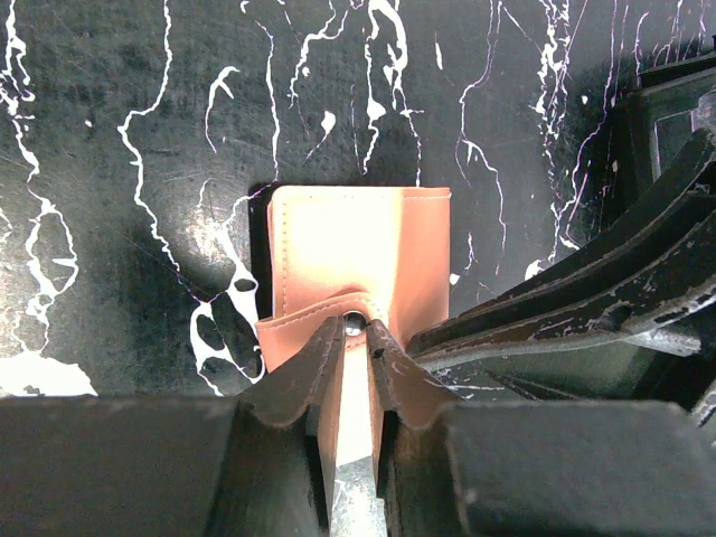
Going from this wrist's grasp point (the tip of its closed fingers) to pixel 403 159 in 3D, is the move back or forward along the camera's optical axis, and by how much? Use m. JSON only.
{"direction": "forward", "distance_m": 0.028}

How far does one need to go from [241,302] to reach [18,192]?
70 millimetres

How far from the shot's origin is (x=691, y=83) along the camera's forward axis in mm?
197

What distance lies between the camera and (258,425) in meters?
0.042

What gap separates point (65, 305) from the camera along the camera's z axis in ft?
0.409

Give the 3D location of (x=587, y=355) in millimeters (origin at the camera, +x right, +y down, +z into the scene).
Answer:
(65, 24, 124)

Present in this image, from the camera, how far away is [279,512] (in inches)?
2.26

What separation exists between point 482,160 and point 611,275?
9.0 cm

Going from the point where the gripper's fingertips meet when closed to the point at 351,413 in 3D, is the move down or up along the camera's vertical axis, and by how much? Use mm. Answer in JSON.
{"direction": "down", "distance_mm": 34}

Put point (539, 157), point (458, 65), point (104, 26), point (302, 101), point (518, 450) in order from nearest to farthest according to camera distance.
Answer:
point (518, 450) < point (104, 26) < point (302, 101) < point (458, 65) < point (539, 157)

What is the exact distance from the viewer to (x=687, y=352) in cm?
10.4

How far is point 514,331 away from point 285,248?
0.076 m

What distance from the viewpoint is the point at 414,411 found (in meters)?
0.073

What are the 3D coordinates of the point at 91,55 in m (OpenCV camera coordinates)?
(-0.074, -0.060, 0.119)

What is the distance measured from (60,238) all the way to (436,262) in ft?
0.412

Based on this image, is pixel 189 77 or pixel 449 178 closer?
pixel 189 77

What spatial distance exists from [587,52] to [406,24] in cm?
11.9

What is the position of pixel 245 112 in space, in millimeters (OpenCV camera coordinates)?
(-37, -53, 143)

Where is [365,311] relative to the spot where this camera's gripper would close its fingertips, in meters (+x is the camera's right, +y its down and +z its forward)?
(0.004, -0.006, 0.002)

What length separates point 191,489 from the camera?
3.0cm

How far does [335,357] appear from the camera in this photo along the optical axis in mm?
109

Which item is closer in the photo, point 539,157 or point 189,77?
point 189,77

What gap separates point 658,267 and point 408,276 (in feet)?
0.266

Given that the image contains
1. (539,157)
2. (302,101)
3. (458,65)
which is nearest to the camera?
(302,101)

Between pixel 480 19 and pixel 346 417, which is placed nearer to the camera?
pixel 346 417

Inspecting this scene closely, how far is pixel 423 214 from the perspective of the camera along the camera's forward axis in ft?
0.538

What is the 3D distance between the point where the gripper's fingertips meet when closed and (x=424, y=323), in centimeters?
3.8
